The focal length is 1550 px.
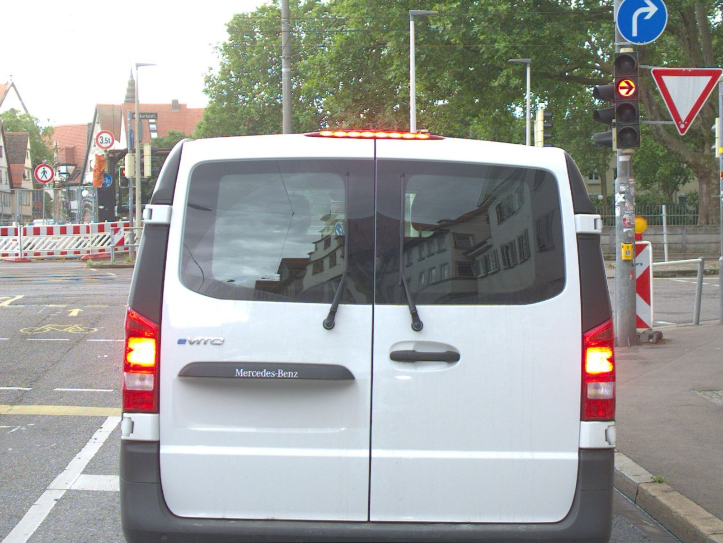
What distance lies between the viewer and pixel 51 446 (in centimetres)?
1043

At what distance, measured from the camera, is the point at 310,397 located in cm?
547

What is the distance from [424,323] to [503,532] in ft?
2.61

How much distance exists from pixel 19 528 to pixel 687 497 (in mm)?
3521

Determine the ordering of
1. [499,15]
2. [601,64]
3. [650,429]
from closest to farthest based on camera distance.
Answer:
[650,429], [499,15], [601,64]

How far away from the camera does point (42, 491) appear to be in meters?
8.83

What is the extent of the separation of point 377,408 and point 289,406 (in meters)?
0.31

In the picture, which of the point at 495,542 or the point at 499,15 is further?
the point at 499,15

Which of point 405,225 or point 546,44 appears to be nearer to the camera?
point 405,225

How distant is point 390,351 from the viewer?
5427 mm

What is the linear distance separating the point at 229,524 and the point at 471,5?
3731cm

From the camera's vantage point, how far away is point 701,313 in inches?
939

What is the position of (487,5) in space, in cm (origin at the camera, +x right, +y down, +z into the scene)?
(339, -710, 4169)

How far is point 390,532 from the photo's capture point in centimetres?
547

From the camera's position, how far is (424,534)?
5.45 metres

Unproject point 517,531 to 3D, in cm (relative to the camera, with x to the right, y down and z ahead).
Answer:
(55, 91, 550)

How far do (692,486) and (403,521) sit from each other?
377 centimetres

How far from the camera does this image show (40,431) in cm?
1103

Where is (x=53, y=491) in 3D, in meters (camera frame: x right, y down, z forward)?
(-1.76, 1.25, 8.85)

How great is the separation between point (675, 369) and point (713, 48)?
113 ft

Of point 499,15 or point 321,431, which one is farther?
point 499,15

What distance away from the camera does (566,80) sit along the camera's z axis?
48.7 m

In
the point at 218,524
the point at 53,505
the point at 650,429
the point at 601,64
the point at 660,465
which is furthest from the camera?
the point at 601,64
